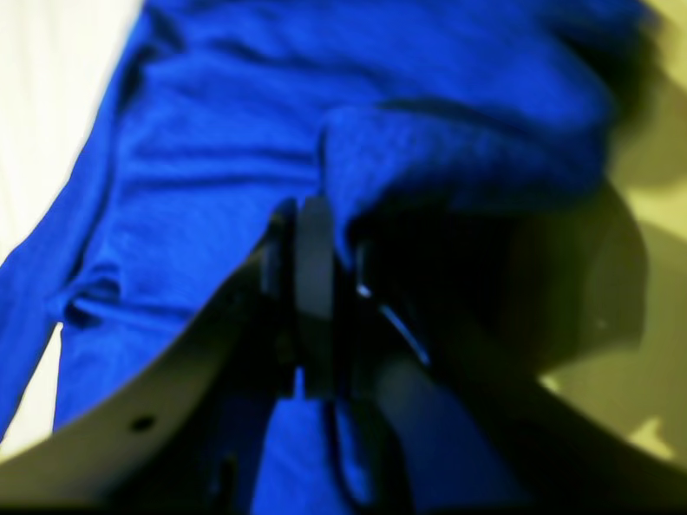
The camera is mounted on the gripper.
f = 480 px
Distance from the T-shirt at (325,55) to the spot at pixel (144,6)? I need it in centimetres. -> 13.7 centimetres.
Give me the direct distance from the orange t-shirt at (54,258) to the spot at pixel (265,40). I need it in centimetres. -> This image doesn't seem to have an orange t-shirt in it.
